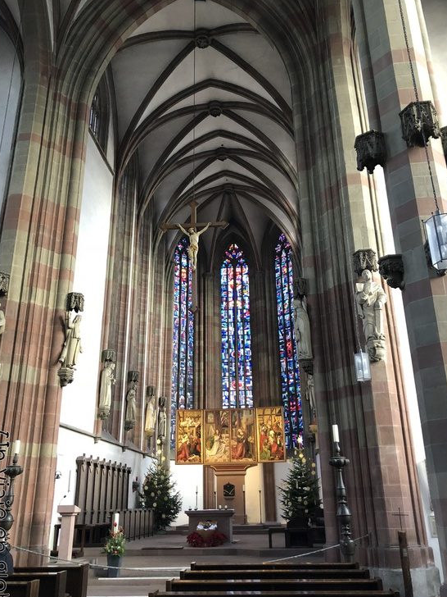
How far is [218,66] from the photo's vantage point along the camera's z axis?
20421 millimetres

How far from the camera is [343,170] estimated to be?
11839 millimetres

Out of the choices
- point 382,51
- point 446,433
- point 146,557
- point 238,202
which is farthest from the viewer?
point 238,202

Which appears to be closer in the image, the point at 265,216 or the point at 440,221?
the point at 440,221

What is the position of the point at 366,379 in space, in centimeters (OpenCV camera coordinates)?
(247, 139, 967)

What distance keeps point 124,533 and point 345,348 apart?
10252mm

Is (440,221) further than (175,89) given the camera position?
No

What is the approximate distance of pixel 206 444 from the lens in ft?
71.8

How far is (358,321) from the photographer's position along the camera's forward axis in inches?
432

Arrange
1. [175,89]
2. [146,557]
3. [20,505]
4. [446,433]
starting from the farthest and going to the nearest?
[175,89] > [146,557] > [20,505] > [446,433]

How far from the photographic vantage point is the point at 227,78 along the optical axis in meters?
21.0

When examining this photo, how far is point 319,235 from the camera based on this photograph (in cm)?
1283

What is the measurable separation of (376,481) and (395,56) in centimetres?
681

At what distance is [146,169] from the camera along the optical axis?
2427cm

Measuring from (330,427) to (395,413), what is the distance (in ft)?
6.17

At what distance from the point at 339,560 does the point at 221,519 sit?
564 centimetres

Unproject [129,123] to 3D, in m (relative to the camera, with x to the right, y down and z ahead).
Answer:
(-3.51, -6.54, 20.81)

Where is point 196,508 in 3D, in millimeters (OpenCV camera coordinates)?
(-1216, 9547, 25517)

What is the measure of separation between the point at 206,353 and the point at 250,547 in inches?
642

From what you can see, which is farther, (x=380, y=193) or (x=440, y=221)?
(x=380, y=193)

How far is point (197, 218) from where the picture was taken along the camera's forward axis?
31.8 m

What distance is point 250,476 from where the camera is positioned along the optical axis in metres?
27.7

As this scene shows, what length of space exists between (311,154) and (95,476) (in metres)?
11.0
